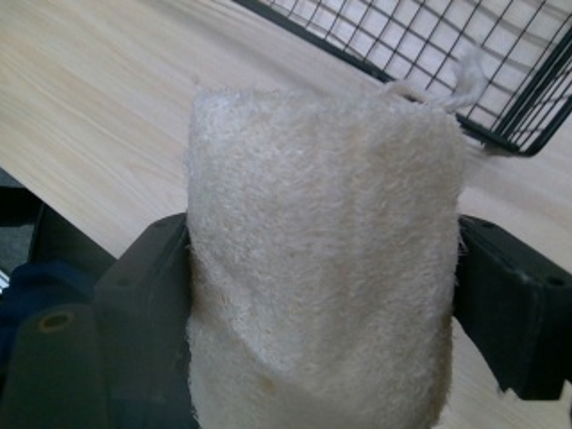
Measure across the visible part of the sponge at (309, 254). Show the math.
Physical span ≈ 5.6 cm
Edge pixels: (192, 254), (456, 254)
Span in the image = 456 - 192 = 264 px
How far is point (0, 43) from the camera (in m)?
0.316
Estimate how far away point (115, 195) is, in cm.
29.5
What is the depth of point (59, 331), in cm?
6.1
